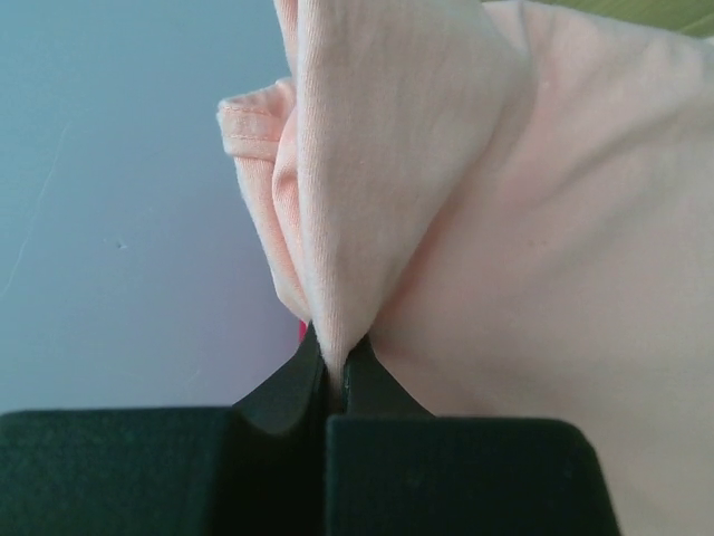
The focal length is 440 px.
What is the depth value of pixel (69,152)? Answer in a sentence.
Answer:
The distance from the camera to pixel (69,152) is 0.316 m.
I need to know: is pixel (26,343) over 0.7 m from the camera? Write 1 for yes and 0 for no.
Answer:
0
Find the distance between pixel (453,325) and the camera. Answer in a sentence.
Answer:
Pixel (453,325) sits 0.181 m from the camera.
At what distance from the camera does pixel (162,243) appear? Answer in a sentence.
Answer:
The camera depth at pixel (162,243) is 0.345 m.
